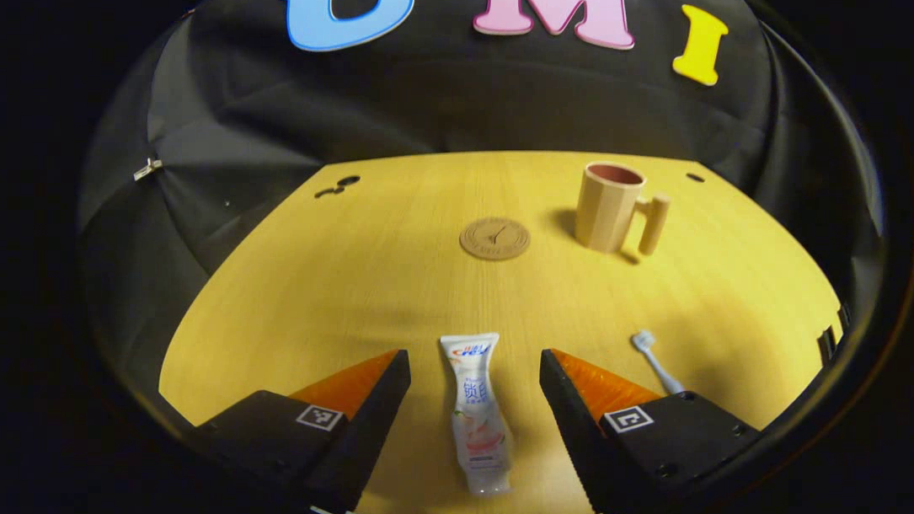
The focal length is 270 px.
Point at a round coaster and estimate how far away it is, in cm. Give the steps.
Position in the image: (494, 237)
Edge pixels: (459, 238), (530, 238)
Size in pixels = 530 - 459 = 71 px
Real size ~ 9.4 cm
Distance from the camera = focal length * real size / size in pixels = 270 * 9.4 / 71 = 35.7 cm
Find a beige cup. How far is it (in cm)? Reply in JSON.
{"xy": [609, 205], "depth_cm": 28.4}
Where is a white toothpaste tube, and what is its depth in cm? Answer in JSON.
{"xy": [477, 415], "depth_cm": 15.6}
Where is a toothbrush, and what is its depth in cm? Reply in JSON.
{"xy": [655, 360], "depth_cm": 18.4}
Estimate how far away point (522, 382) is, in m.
0.191
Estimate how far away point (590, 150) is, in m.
0.617
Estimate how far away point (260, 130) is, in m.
0.460
